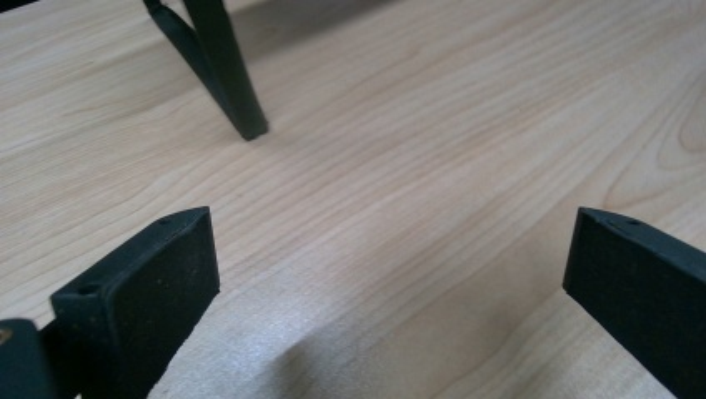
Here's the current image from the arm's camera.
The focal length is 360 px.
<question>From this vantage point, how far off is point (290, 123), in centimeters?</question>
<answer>26.6 cm.</answer>
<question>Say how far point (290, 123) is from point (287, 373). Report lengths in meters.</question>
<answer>0.171 m.</answer>
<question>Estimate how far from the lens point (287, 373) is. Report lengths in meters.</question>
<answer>0.163 m.</answer>
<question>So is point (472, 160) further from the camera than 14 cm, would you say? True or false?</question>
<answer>True.</answer>
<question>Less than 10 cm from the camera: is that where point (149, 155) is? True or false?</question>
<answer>False.</answer>
